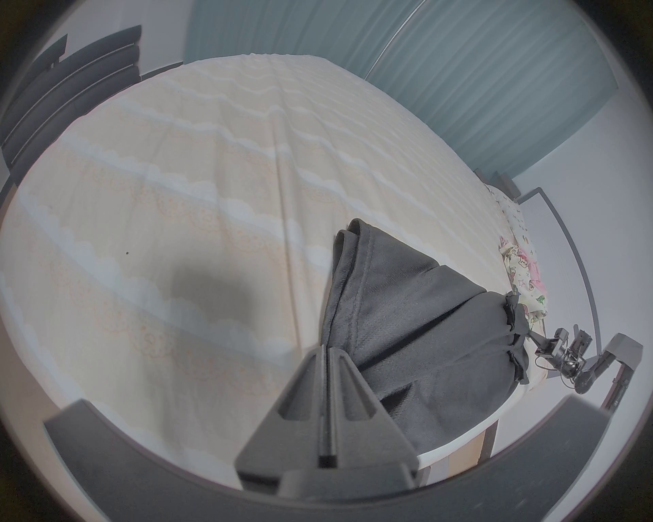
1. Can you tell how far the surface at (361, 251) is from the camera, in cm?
I'd say 12.8 centimetres.
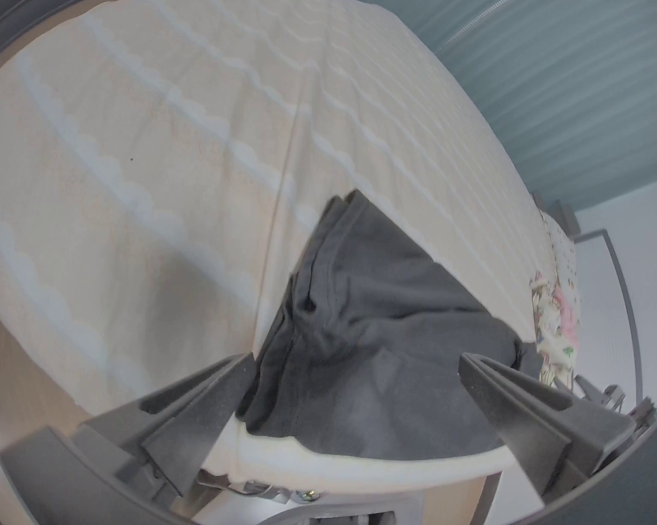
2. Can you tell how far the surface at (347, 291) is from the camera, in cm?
I'd say 16.0 centimetres.
